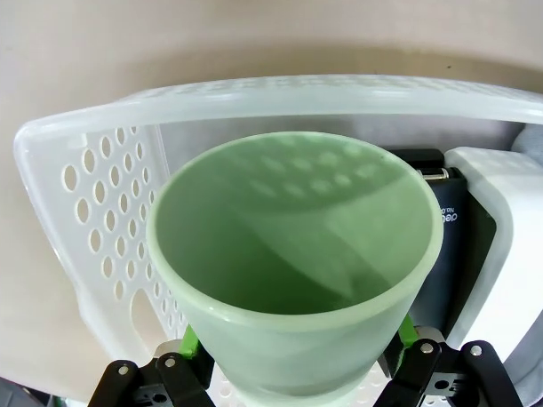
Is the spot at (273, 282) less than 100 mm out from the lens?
No.
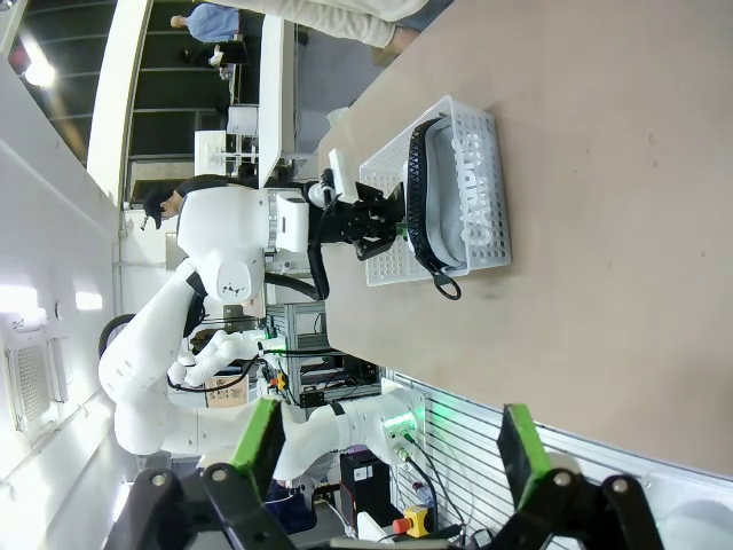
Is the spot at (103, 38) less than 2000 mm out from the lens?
No.
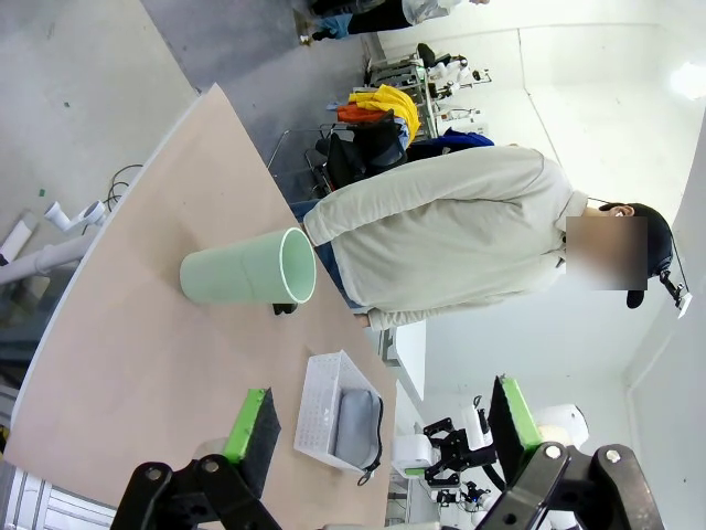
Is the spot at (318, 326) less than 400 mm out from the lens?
No.
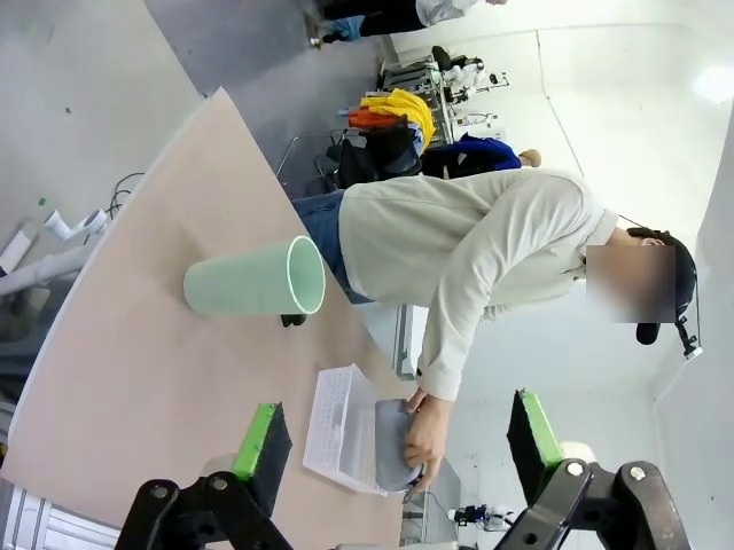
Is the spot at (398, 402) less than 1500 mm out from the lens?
Yes.
